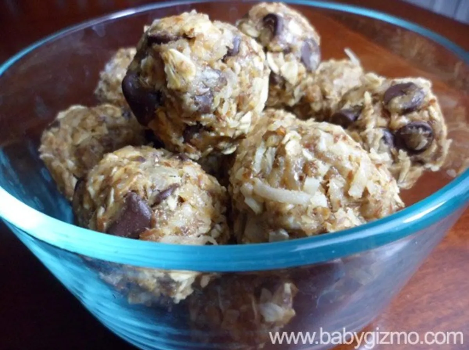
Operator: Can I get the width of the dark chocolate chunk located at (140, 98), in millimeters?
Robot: Roughly 8 millimeters
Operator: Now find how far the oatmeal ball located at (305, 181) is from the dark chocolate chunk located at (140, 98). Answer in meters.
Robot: Roughly 0.048 meters
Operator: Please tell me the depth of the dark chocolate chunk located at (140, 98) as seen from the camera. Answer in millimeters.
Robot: Roughly 196 millimeters
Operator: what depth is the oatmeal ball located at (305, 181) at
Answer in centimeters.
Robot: Roughly 17.5 centimeters
